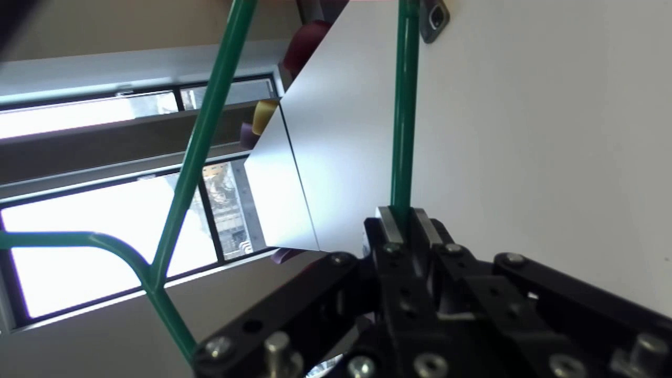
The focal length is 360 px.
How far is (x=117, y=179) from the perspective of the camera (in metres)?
3.105

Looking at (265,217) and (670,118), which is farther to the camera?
(265,217)

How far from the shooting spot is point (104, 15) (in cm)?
271.9

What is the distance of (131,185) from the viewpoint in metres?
3.191

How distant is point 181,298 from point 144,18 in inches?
89.71

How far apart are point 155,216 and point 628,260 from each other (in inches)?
133.53

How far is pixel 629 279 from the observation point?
19.19 inches

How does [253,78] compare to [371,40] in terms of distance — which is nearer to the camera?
[371,40]

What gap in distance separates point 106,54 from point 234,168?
1.405 meters

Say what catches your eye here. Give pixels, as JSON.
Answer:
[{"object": "skinny green triangular hanger", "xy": [405, 115]}]

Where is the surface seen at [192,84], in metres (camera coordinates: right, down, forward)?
(-1.362, -1.027, 3.556)

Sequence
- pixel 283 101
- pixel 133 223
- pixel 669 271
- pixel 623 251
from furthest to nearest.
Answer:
pixel 133 223 → pixel 283 101 → pixel 623 251 → pixel 669 271

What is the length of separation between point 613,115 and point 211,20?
3167 millimetres

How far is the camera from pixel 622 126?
450mm

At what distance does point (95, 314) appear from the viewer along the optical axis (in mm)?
2845

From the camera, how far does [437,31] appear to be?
0.694 meters

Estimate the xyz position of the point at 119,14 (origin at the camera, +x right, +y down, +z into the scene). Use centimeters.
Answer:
(-161.4, -133.1, 275.6)

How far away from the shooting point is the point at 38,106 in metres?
3.105
